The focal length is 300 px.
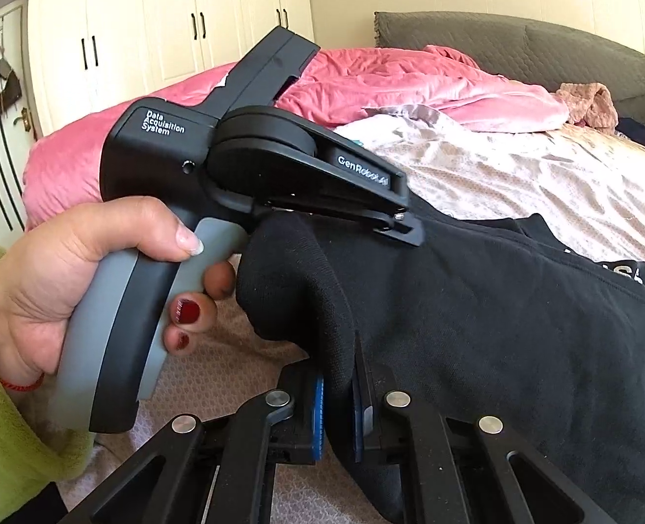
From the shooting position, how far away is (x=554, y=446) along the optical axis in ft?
0.263

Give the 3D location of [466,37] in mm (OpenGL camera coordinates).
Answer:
(892, 1446, -1358)

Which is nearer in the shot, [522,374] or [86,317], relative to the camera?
[86,317]

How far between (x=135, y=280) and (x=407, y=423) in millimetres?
101

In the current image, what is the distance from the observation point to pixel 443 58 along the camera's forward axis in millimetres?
786

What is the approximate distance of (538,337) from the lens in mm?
121

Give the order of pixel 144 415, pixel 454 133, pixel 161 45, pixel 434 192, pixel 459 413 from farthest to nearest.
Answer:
1. pixel 161 45
2. pixel 454 133
3. pixel 434 192
4. pixel 144 415
5. pixel 459 413

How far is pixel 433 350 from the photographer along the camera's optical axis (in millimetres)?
128

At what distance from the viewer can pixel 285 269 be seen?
98 mm

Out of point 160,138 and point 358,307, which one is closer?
point 160,138

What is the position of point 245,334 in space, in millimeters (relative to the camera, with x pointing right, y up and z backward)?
(-45, -42, -168)

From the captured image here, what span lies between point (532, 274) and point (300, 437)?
169 mm

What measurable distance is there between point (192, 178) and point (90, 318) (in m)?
0.064

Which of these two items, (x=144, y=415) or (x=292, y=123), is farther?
(x=144, y=415)

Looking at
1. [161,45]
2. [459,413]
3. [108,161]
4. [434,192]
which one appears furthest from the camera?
[161,45]

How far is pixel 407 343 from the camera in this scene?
133 mm

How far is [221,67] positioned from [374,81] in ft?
1.443

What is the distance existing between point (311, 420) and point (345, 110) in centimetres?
70.5

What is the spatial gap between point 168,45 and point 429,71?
1.649m

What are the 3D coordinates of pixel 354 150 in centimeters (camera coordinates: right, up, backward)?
(1.1, 4.0, -10.3)

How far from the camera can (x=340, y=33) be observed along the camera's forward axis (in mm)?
2030

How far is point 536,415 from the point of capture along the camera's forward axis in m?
0.091

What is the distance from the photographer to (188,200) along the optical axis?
98 millimetres
